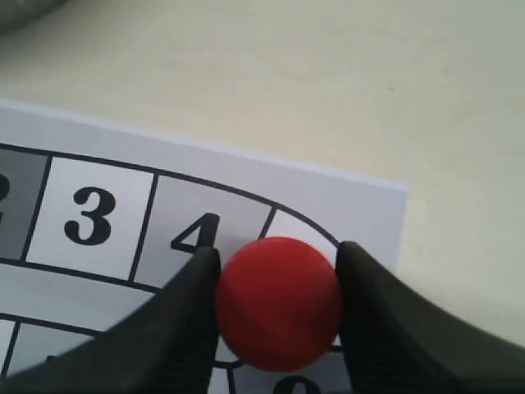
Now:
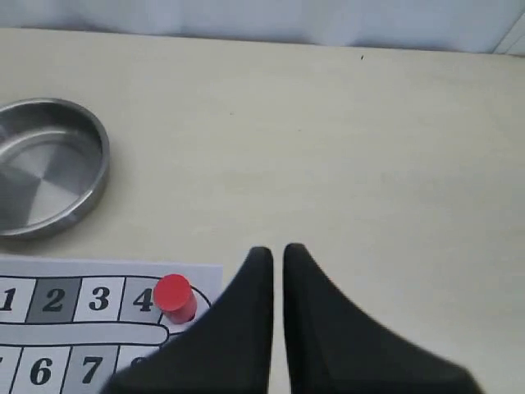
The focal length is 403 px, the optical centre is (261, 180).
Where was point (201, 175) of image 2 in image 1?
out of view
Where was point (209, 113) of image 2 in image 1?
out of view
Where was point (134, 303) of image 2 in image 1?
[175, 244]
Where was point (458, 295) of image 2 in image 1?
out of view
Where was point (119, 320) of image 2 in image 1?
[133, 280]
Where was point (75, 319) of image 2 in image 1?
[30, 257]
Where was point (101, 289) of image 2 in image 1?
[95, 193]
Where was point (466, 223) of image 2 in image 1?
out of view
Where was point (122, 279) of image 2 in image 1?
[149, 178]
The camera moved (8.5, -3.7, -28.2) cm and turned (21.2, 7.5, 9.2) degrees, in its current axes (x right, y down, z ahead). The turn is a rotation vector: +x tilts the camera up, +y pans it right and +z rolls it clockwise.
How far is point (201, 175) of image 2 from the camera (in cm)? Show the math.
In image 1: out of view, so can't triangulate
Depth ≈ 50.0 cm
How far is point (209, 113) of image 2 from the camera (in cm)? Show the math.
In image 1: out of view, so can't triangulate
Depth ≈ 55.0 cm
